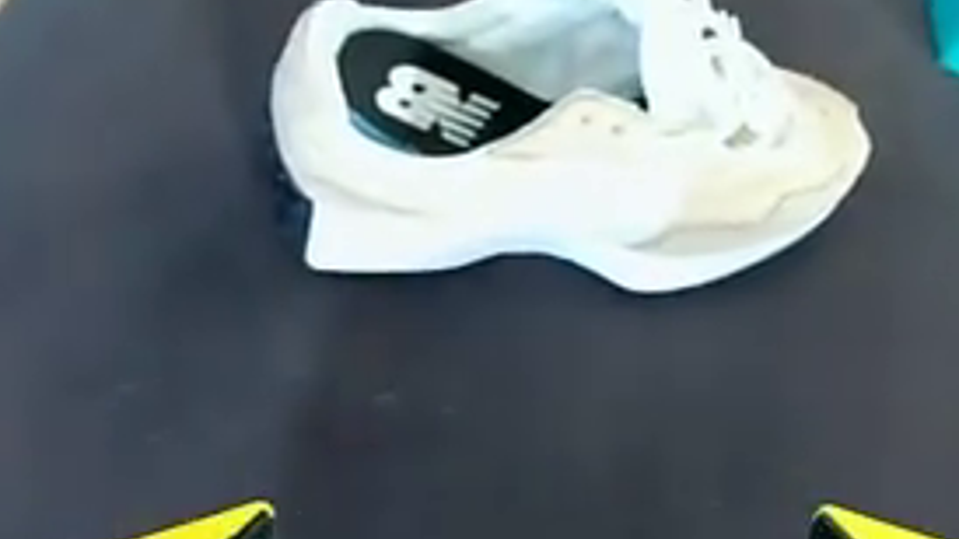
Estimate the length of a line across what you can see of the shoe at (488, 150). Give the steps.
True size ≈ 21.5 cm
Endpoints: (308, 212), (765, 57)
Size in pixels = sqrt((765 - 308)^2 + (212 - 57)^2) = 483 px
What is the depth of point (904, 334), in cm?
36.3
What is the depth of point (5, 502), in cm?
26.3
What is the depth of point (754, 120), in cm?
30.9
